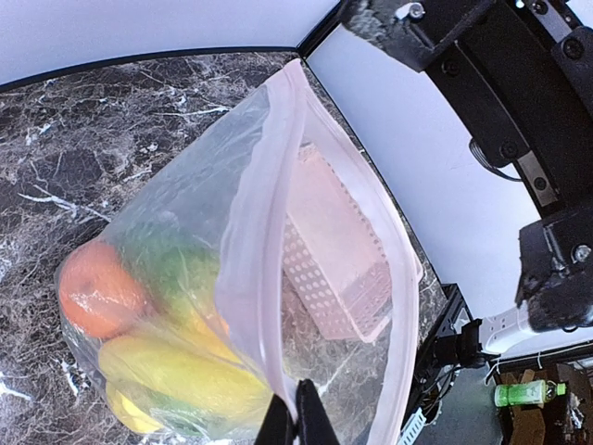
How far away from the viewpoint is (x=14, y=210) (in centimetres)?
27.1

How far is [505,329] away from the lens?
41.5 centimetres

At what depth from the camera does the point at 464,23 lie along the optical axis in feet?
0.271

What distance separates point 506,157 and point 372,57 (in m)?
0.669

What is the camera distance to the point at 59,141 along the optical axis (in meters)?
0.328

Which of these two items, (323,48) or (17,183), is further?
(323,48)

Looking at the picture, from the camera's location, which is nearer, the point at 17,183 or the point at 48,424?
the point at 48,424

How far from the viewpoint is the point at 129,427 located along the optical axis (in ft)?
0.790

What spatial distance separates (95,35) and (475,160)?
2.464ft

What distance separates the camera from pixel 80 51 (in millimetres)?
366

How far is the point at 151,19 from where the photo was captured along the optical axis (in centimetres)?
40.6

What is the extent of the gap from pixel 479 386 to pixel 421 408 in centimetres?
28.1

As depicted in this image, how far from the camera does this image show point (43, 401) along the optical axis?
0.224 m

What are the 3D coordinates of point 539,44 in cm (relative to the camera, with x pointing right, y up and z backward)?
(9.3, 6.7, -7.9)

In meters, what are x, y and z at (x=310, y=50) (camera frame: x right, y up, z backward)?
(0.057, 0.448, -0.739)

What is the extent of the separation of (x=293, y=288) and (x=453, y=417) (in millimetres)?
518

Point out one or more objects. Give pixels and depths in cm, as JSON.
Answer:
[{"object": "yellow banana", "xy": [176, 366], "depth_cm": 19.0}]
